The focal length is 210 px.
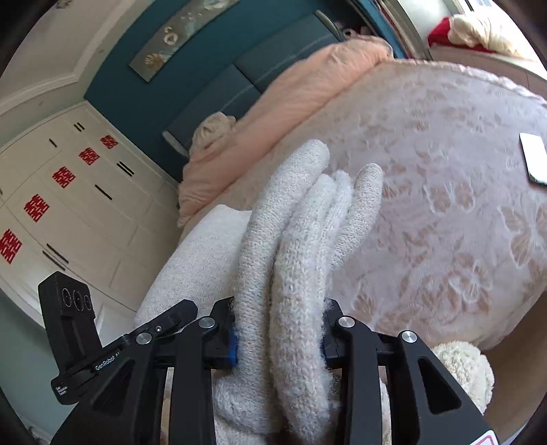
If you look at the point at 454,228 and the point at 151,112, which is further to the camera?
the point at 151,112

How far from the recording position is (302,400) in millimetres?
60

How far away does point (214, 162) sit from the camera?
44.38 inches

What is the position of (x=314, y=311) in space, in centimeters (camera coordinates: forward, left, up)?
(7.8, -1.6, -3.2)

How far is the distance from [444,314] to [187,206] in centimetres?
130.9

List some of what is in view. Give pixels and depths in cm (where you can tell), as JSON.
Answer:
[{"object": "teal headboard", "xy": [212, 82], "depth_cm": 149.8}, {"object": "white phone", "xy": [535, 163]}]

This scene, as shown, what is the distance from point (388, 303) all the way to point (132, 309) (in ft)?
5.253

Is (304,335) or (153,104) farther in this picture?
(153,104)

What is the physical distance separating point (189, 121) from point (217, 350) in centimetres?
208.6

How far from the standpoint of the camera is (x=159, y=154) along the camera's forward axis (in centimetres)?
200.5

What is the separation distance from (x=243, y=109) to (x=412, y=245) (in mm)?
1752

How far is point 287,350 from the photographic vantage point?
70 millimetres

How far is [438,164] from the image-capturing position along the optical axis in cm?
34.7

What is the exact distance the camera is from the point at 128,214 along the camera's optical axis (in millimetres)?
1546

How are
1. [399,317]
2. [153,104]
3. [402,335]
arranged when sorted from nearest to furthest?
[402,335] < [399,317] < [153,104]

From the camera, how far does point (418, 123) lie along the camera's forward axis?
0.454 metres

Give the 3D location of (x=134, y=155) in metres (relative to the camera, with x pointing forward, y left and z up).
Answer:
(1.856, 1.530, 0.819)

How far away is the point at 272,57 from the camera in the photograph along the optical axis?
134.9 centimetres
